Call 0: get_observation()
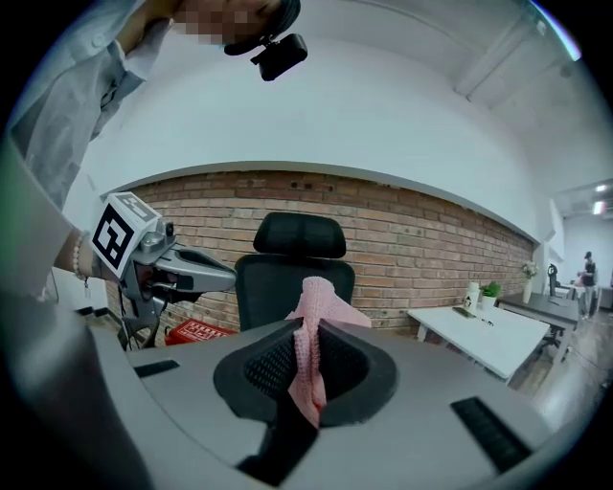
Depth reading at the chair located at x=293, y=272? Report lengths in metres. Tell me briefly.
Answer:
0.660 m or so.
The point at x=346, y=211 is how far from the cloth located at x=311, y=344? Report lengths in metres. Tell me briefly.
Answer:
Approximately 0.777 m.
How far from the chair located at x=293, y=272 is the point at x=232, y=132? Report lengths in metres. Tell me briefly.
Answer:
~0.865 m
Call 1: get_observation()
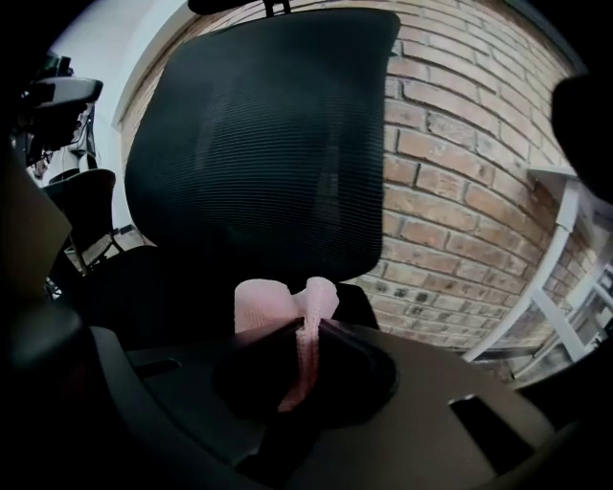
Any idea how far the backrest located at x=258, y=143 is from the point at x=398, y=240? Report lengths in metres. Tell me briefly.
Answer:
approx 0.339 m
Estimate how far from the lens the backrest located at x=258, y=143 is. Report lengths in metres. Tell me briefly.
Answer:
0.146 m or so.
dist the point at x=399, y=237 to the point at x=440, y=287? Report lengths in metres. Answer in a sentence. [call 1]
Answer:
They're about 0.207 m apart.
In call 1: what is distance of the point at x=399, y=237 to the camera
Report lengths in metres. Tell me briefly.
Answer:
Roughly 0.309 m.
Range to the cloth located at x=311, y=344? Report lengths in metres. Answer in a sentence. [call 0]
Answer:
Its depth is about 0.095 m.
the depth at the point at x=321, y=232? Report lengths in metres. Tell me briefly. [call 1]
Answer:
Estimated at 0.168 m.
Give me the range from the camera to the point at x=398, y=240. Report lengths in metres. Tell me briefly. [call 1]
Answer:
Roughly 0.312 m from the viewpoint.
